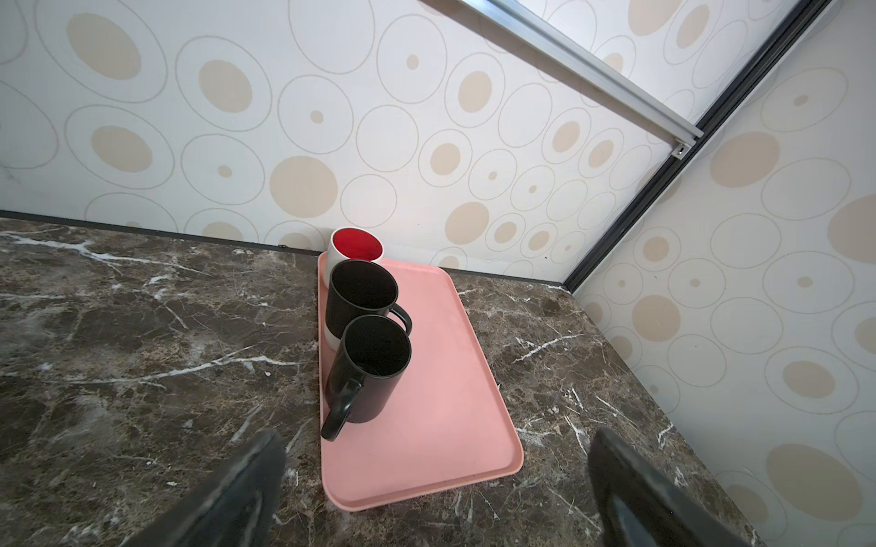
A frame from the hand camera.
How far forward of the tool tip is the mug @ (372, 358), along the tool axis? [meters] 0.249
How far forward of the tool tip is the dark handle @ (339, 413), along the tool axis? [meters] 0.150
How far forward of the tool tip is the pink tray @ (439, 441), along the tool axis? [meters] 0.202
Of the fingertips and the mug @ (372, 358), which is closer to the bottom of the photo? The fingertips
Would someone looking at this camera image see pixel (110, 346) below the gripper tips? No
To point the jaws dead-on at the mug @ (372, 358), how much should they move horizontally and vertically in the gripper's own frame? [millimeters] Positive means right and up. (-76, -183)
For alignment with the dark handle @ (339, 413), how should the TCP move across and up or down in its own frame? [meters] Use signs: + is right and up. (-0.090, -0.161)
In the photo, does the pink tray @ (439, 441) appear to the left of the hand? No
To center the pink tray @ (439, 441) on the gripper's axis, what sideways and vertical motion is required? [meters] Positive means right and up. (0.010, -0.272)
